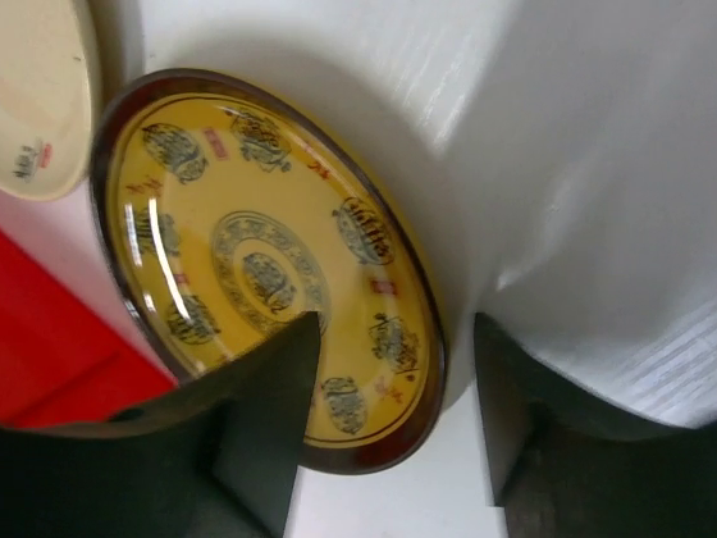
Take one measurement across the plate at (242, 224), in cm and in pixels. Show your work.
Physical size ≈ 14.5 cm
Edges: (142, 78), (395, 462)
Size in the image = √((395 − 142)² + (462 − 78)²) = 460 px
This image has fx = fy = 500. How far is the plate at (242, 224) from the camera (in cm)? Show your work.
Distance from the camera = focal length × physical size / size in the image = 500 × 14.5 / 460 = 15.8 cm
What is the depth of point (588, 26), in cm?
10.2
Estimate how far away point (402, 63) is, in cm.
12.4
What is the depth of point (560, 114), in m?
0.112
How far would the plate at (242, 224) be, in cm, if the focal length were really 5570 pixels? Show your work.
Distance from the camera = focal length × physical size / size in the image = 5570 × 14.5 / 460 = 175.6 cm
